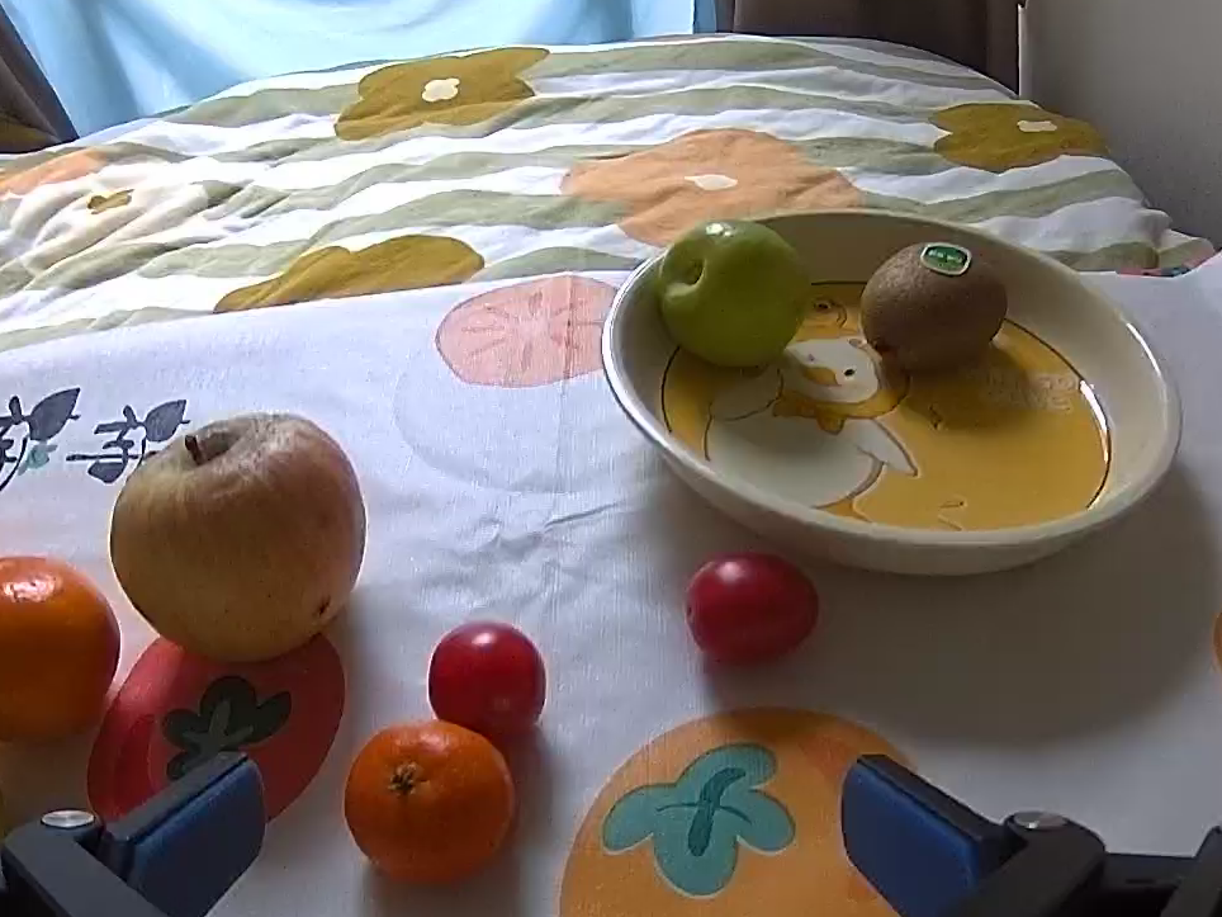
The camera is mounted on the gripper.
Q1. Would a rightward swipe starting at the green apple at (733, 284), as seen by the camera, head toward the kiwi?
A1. yes

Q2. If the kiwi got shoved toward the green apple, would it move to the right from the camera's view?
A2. no

